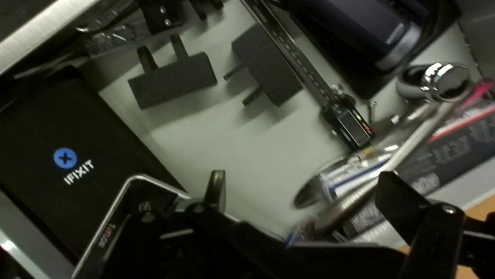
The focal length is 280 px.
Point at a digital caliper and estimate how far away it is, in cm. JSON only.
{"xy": [350, 128], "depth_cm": 30.2}
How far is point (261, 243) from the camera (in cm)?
8.9
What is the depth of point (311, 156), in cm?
32.6
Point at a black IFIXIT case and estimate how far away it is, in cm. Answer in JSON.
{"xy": [58, 128], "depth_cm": 27.4}
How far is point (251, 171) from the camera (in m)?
0.329
